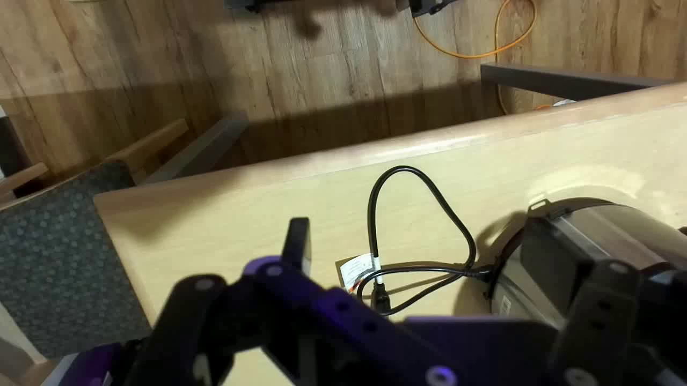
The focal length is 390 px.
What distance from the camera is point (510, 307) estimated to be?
20.05 inches

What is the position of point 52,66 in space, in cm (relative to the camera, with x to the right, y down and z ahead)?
(-90.7, -39.5, 122.3)

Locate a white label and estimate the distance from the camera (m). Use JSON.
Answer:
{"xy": [357, 269], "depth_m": 0.576}

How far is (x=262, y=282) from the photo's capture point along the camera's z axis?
110 millimetres

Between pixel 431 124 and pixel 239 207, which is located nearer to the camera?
pixel 239 207

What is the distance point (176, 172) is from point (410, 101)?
0.786 m

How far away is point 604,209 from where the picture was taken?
1.746 feet

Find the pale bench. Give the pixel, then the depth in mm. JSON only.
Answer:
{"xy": [214, 230], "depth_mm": 549}

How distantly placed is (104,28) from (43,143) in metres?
0.446

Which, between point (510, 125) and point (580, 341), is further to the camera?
point (510, 125)

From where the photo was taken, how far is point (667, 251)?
0.447 m

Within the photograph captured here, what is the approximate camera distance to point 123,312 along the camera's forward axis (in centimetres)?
95.7

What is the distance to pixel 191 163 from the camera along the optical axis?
2.552 ft

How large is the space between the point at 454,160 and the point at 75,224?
2.728 ft

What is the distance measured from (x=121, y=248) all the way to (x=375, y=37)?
0.930m

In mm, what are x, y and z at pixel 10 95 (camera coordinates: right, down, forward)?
(-1057, -311, 1244)

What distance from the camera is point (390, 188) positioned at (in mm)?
537

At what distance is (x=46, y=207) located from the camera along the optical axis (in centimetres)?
85.9

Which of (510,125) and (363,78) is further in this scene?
(363,78)
